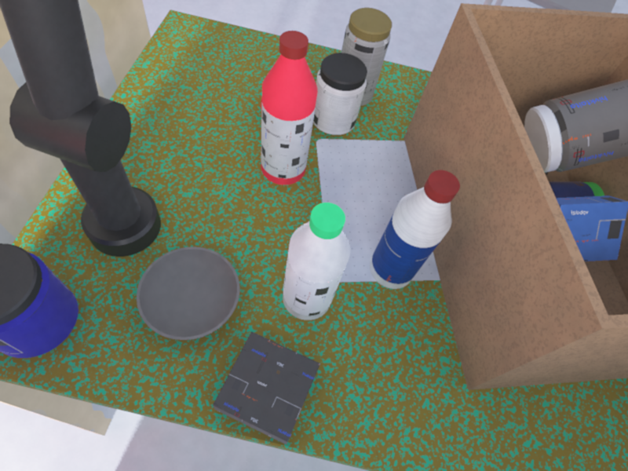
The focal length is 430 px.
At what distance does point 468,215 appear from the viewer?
0.478 metres

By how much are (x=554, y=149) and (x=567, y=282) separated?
0.224m

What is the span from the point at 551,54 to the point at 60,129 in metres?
0.567

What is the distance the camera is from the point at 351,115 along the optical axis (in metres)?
0.627

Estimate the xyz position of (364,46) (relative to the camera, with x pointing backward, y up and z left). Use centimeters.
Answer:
(-59.7, 26.4, -7.1)

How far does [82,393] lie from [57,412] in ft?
1.654

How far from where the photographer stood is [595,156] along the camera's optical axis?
0.492 metres

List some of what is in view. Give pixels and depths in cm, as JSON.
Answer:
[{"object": "bottle", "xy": [414, 231], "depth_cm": 42.8}, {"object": "jar", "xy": [339, 93], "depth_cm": 58.7}]

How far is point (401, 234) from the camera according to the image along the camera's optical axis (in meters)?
0.444

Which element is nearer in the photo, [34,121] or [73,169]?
[34,121]

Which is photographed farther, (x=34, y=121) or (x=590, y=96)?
(x=590, y=96)

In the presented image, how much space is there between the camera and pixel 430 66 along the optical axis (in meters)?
2.012

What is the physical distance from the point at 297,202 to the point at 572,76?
0.413 m

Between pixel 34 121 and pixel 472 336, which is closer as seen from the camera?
pixel 34 121

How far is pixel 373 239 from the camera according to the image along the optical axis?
1.877 feet

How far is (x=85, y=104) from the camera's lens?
0.355 meters

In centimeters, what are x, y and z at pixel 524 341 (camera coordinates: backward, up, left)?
(-38.2, -9.5, -18.8)

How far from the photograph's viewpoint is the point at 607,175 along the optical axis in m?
0.595
